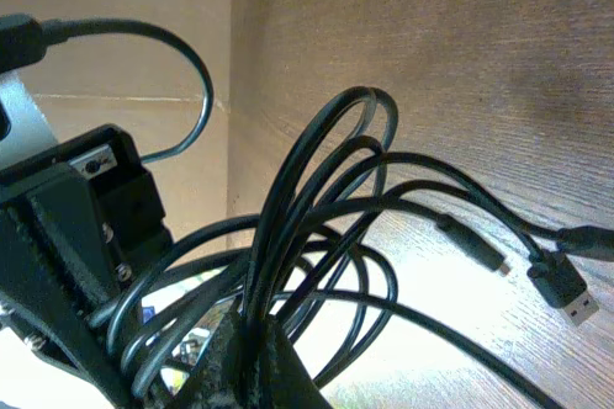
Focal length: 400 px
Prompt: The plug at pixel x=552, y=274 length (centimeters)? Leave out the unit.
Response: 2.9

Prompt: How wide does the plug at pixel x=552, y=274 measure (centimeters)? Leave out the unit.
Response: 1.5

